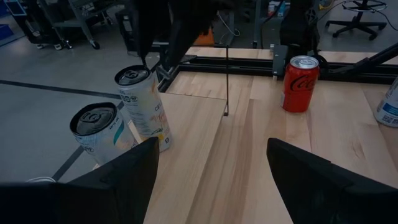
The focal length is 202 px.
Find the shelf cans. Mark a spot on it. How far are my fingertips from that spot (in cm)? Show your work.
Where the fingertips would meet: pixel (218, 149), depth: about 11.0 cm
Shelf cans: pixel (103, 133), depth: about 22.0 cm
Ahead = object depth - fingertip depth = 22.0 - 11.0 = 11.0 cm
Right of the fingertips: about -11.7 cm
Down from the fingertips: about 0.2 cm
Straight-line distance = sqrt(ahead^2 + right^2 + down^2) = sqrt(11.0^2 + (-11.7)^2 + 0.2^2) = 16.1 cm
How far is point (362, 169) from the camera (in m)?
0.36
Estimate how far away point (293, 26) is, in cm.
49.4
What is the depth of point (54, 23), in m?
3.36
